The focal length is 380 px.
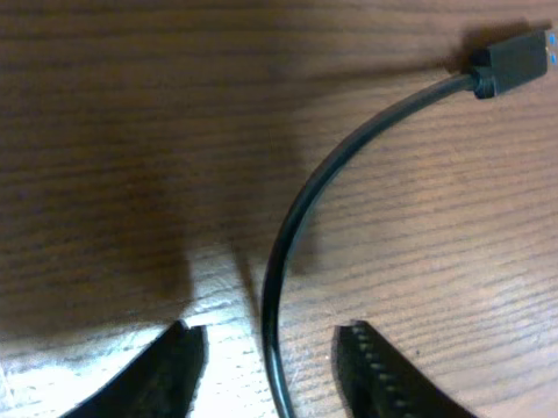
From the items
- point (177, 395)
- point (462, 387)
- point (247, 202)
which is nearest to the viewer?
point (177, 395)

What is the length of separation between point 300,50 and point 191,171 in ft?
0.14

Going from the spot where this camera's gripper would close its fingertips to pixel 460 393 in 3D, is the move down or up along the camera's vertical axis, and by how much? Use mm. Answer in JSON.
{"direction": "down", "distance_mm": 40}

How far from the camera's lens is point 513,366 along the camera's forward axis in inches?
6.30

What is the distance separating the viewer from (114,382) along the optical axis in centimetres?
6.3

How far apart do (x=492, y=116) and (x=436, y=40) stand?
0.03 meters

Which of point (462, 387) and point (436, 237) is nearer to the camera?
point (436, 237)

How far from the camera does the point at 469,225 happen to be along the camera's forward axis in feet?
0.44

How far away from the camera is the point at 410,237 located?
0.13m

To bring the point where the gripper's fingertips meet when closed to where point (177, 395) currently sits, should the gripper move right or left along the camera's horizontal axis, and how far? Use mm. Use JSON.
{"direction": "left", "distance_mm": 20}

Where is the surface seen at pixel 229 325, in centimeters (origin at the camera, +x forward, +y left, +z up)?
(11.0, 1.5, -3.4)

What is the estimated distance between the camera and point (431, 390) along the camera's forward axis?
6.2cm

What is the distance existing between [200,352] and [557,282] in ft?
0.48

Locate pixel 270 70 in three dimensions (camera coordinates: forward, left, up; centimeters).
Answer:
(9.8, 0.2, 3.6)

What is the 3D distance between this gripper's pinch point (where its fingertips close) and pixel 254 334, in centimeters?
1.9

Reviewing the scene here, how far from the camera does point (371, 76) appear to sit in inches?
4.28

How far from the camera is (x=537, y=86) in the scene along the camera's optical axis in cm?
13.1

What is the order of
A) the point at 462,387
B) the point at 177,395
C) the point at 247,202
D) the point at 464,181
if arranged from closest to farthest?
1. the point at 177,395
2. the point at 247,202
3. the point at 464,181
4. the point at 462,387

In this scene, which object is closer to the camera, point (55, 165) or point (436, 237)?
point (55, 165)

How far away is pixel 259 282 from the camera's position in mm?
111

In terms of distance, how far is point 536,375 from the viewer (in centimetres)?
16.7

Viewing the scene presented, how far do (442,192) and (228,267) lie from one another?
0.07 metres

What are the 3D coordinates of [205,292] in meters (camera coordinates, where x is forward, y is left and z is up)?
(0.105, 0.021, -0.023)

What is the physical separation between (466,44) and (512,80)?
0.02 meters

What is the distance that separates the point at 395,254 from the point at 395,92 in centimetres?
5.2

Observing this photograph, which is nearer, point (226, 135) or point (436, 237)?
point (226, 135)

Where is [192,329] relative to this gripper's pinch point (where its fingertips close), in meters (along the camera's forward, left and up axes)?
(0.010, 0.021, 0.000)
